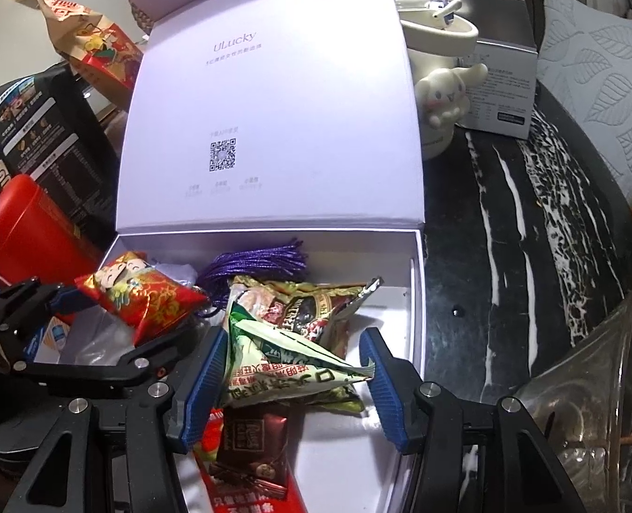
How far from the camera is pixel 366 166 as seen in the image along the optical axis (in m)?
0.136

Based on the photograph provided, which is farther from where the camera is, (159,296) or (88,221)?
(88,221)

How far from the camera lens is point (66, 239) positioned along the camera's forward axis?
7.53 inches

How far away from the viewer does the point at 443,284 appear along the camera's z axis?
17.5 centimetres

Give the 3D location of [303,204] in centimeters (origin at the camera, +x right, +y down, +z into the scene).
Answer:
(-0.6, -2.7, 14.6)

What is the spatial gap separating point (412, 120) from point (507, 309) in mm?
127

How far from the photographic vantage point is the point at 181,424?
6.0 centimetres

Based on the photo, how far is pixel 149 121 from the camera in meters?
0.179

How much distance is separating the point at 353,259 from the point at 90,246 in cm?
25.9

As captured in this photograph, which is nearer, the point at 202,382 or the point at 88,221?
the point at 202,382

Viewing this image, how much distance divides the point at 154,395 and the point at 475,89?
0.330 m

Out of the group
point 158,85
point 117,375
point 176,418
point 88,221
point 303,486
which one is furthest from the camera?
point 88,221

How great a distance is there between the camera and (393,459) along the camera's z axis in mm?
118

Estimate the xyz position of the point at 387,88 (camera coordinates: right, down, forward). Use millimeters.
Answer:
(39, -88, 130)

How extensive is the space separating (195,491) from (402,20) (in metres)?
0.320

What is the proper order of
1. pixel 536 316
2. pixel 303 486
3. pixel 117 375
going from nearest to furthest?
pixel 117 375
pixel 303 486
pixel 536 316

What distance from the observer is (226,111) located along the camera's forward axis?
157 millimetres

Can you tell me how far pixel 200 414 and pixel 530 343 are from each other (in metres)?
0.179

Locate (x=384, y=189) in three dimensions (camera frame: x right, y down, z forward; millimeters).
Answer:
(34, -32, 134)

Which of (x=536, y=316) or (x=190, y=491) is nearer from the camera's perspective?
(x=190, y=491)

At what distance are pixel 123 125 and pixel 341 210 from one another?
0.975ft

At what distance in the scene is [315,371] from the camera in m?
0.095

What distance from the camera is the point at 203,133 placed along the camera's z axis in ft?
0.533
